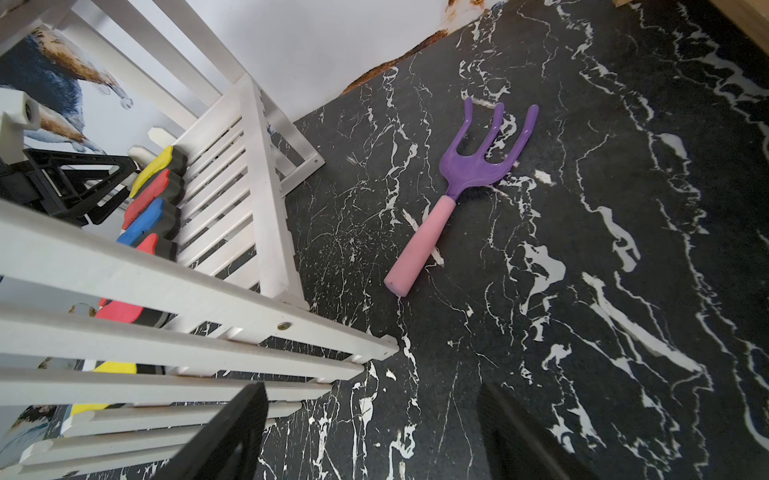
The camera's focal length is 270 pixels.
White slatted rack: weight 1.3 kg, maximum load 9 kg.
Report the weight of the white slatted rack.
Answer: The white slatted rack weighs 1.3 kg.
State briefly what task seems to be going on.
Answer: Possibly picking up the toy fork
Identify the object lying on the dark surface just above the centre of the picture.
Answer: It is a toy garden fork with three prongs.
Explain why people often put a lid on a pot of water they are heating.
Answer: A lid traps heat and steam, so the water boils sooner and uses less energy.
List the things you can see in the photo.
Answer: I can see a white slatted rack, a purple and pink toy fork, a row of colourful objects with black parts, a black gripper-like device and a black marble-patterned surface.
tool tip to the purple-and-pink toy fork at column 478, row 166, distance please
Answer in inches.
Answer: 9.6 inches.
